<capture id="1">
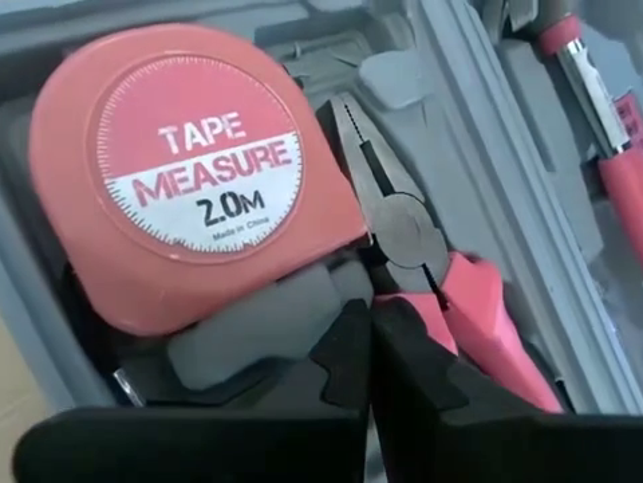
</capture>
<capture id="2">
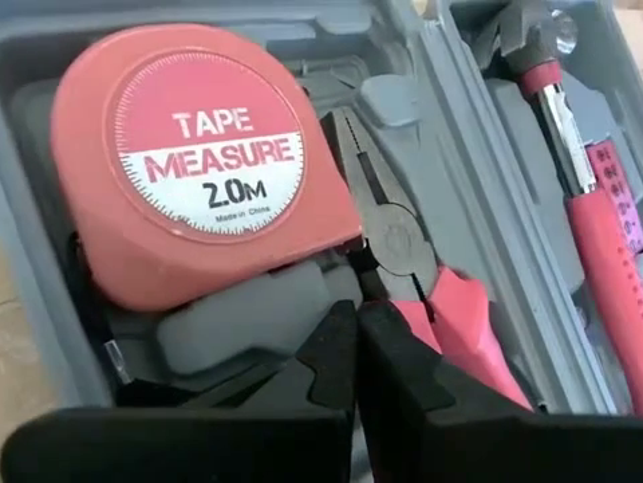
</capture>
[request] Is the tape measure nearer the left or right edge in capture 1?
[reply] Left
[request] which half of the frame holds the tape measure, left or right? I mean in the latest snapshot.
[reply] Left
